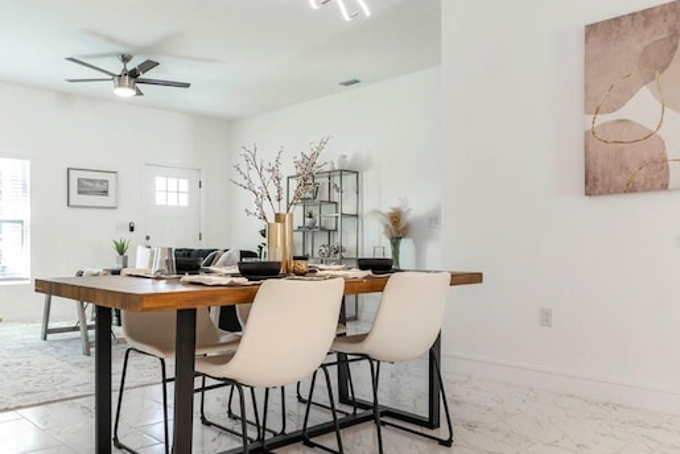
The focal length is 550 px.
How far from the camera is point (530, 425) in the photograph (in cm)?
274

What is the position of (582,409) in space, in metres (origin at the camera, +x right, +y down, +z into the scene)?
(1.32, 0.99, 3.03)

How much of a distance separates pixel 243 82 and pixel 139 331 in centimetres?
459

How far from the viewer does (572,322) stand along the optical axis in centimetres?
337

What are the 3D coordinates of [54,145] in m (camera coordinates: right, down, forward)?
(-3.51, -1.00, 6.68)

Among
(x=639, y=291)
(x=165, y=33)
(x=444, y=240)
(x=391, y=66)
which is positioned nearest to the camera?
(x=639, y=291)

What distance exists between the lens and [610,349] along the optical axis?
3.21 meters

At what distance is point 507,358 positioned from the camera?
3.63 m

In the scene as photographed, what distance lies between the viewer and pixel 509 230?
3678mm

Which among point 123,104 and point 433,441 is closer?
point 433,441

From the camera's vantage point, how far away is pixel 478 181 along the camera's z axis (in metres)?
3.85

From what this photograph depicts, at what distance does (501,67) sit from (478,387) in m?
2.10

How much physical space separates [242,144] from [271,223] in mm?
6150

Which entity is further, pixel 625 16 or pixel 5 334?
pixel 5 334

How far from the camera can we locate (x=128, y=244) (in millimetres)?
7251

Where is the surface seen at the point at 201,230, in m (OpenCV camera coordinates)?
(-2.05, 0.05, 8.09)

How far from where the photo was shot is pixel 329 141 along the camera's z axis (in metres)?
7.03

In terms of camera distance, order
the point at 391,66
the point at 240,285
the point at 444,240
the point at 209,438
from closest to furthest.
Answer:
1. the point at 240,285
2. the point at 209,438
3. the point at 444,240
4. the point at 391,66

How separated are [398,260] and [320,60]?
2.27 meters

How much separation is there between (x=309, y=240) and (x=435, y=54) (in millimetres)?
2790

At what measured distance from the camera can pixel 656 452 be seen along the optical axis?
241 cm

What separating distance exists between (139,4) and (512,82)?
288 centimetres

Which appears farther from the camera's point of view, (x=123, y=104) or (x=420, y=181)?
(x=123, y=104)
